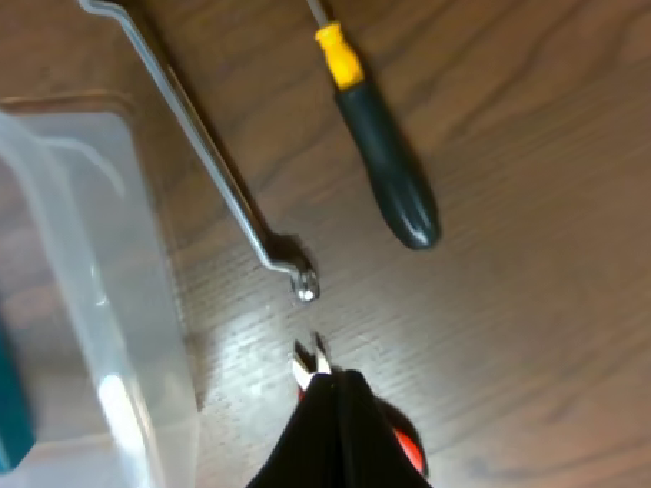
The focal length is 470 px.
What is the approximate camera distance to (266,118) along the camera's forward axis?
19.3 centimetres

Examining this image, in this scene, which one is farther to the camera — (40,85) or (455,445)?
(455,445)

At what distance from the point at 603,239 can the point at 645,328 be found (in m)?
0.064

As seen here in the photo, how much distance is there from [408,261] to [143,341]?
132mm

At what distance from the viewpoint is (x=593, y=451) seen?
0.911ft

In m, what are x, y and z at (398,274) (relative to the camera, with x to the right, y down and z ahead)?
(0.035, 0.014, 0.224)

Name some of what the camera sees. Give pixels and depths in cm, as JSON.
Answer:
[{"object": "thin wrench", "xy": [198, 140], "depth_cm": 19.2}, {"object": "screwdriver", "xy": [385, 153], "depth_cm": 18.6}]

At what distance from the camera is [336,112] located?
7.65 inches

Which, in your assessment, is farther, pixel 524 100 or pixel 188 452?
pixel 188 452

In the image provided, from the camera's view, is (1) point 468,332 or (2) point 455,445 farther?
(2) point 455,445

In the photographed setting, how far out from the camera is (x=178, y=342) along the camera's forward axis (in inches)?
8.87

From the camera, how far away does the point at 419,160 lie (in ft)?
0.672

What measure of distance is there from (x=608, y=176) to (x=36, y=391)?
29.5cm

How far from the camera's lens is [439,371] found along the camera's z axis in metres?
0.246

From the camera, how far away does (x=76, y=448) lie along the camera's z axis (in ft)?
0.794

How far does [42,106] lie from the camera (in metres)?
0.183

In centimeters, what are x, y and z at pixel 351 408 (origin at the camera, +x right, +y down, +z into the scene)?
(0.4, 2.6, 7.5)

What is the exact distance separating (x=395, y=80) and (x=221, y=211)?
9.3 cm
